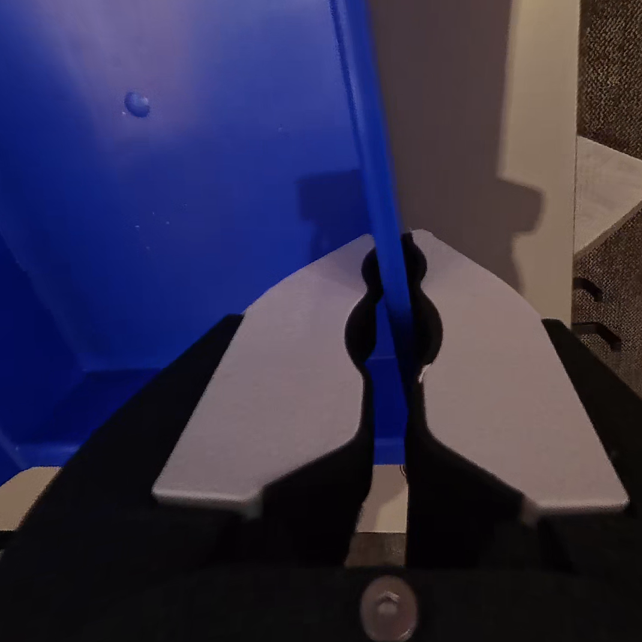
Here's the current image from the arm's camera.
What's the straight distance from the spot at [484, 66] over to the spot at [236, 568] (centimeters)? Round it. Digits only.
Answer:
16
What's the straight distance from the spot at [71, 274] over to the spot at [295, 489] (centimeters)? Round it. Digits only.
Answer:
22
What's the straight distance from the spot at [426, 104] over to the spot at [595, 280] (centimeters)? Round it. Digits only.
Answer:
96
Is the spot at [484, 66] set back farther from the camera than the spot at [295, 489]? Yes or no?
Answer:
yes
